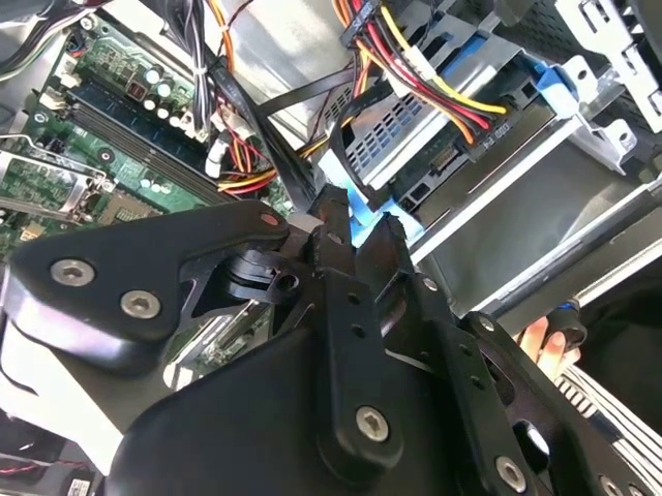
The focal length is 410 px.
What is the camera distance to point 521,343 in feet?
1.375

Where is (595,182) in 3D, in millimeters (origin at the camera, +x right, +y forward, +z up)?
(131, 200, 31)

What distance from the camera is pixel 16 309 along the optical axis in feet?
0.206

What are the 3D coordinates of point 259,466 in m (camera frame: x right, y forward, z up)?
(-0.010, 0.057, -0.031)

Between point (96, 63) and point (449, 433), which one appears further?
point (96, 63)

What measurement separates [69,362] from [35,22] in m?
0.263

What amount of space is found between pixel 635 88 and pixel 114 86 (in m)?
0.273

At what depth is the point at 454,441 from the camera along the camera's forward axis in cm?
7.1

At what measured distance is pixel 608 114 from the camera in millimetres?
158

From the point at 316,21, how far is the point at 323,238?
0.681ft

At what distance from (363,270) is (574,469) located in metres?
0.082

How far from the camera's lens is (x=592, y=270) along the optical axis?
0.181 m

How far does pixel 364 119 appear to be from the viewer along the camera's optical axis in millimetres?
220

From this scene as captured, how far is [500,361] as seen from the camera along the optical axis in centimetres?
10.5

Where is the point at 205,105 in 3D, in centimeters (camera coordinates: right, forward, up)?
(-6.7, 22.2, 7.6)

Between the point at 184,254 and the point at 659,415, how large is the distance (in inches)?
29.74

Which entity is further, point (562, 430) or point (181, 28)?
point (181, 28)

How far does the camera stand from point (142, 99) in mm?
260

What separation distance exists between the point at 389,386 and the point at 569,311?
430 millimetres

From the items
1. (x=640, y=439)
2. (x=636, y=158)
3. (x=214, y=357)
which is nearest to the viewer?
(x=636, y=158)

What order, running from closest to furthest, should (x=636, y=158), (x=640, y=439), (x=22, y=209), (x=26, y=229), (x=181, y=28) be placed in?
(x=636, y=158), (x=181, y=28), (x=22, y=209), (x=26, y=229), (x=640, y=439)

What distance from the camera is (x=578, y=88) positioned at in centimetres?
14.6

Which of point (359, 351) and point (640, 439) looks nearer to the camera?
point (359, 351)
